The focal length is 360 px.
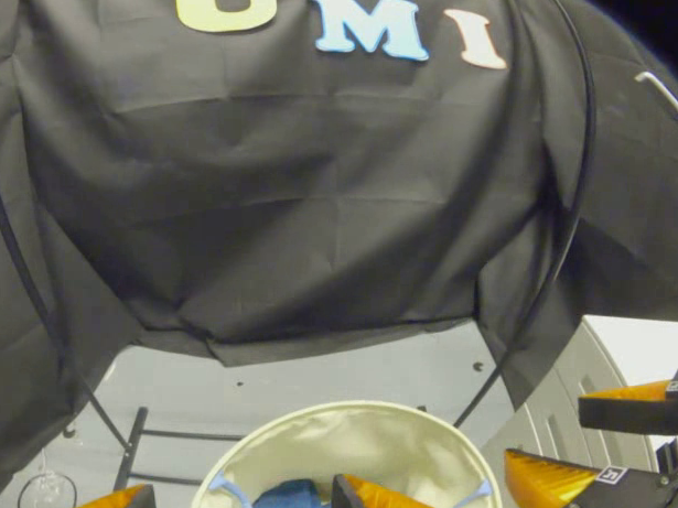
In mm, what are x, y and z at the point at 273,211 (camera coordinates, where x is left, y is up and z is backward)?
(181, 143, -999)

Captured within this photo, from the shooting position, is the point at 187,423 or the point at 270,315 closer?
the point at 187,423

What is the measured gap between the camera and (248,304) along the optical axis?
1.073 meters

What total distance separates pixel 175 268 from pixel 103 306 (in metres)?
0.323

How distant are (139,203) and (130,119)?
0.948 ft

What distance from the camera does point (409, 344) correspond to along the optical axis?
1.220m

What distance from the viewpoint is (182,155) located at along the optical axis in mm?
877

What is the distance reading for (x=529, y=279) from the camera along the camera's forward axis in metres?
1.123

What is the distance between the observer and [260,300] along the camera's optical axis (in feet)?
3.528

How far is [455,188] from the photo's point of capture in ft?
3.507

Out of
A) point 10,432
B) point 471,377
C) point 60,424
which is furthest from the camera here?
point 471,377

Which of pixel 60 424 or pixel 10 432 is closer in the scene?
pixel 10 432

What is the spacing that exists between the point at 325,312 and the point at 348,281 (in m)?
0.153

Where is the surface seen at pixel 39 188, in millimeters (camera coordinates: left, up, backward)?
(875, 282, -775)

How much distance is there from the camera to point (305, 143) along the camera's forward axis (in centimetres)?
95.6

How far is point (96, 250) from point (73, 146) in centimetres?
39.3

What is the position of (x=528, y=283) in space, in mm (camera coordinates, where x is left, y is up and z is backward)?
(-686, -82, -1125)

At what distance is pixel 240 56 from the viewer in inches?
32.46

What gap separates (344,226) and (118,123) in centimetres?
74.3

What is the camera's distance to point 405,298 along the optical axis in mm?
1223

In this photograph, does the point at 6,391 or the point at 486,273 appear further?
the point at 486,273

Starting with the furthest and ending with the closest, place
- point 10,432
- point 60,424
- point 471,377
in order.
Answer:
point 471,377 > point 60,424 > point 10,432

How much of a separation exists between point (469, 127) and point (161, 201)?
97.3 centimetres
